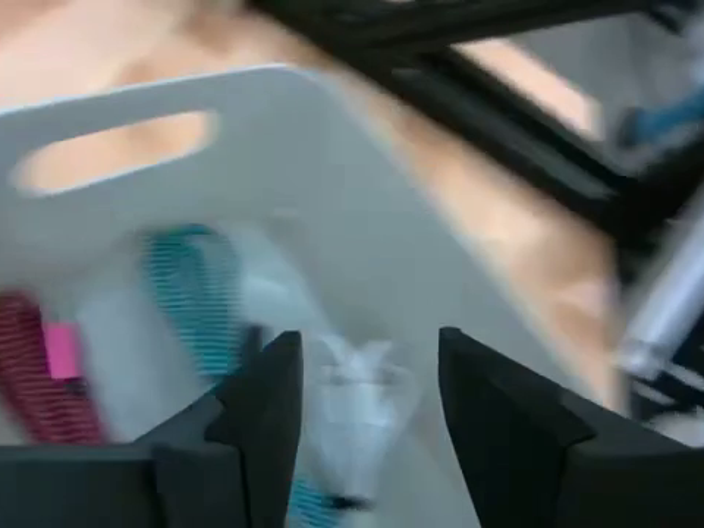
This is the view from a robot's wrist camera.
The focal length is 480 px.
Prompt: what is distance of the surface at (519, 408) to the camera
A: 70 millimetres
B: 9 millimetres
C: 36 millimetres
D: 18 millimetres
Response: A

Prompt: please estimate depth for the surface at (222, 153)
A: 167 millimetres
B: 76 millimetres
Response: A

Prompt: please estimate depth for the surface at (393, 459)
A: 115 millimetres
B: 299 millimetres
C: 186 millimetres
Response: C

